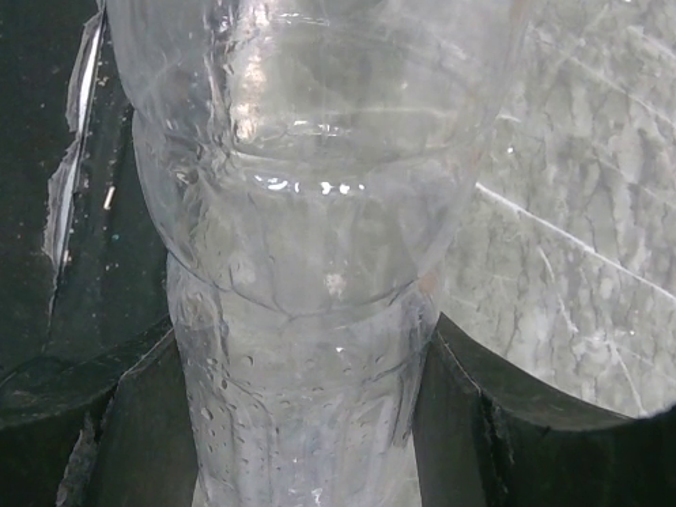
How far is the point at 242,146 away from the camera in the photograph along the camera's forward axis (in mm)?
99

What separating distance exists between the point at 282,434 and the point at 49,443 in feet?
0.177

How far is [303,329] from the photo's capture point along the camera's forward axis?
10.1 cm

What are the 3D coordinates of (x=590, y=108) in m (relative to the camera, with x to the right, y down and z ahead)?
(0.126, -0.073, 0.266)

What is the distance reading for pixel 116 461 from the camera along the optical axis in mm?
79

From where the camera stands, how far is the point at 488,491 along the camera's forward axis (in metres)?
0.070

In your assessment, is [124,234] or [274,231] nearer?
[274,231]

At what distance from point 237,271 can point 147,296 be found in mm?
182

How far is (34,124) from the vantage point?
0.260 metres

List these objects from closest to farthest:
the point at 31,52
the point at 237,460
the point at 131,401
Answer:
the point at 131,401
the point at 237,460
the point at 31,52

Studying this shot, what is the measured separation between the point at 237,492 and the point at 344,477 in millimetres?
24

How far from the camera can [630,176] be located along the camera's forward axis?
0.266m

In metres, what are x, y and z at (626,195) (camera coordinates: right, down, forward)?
(0.144, -0.029, 0.267)

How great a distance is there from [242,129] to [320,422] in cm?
5.9

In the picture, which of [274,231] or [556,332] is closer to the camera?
[274,231]

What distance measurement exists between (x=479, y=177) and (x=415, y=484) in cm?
15.6

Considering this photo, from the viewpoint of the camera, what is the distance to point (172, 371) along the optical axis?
0.106 metres

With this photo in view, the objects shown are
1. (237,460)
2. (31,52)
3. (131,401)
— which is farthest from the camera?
(31,52)

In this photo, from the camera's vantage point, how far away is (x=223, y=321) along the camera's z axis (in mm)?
102

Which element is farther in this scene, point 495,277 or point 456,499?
point 495,277

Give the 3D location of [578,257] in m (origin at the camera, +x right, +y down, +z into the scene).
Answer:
(0.120, 0.002, 0.267)

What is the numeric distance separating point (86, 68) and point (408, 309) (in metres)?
0.228

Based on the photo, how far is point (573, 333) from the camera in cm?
26.7
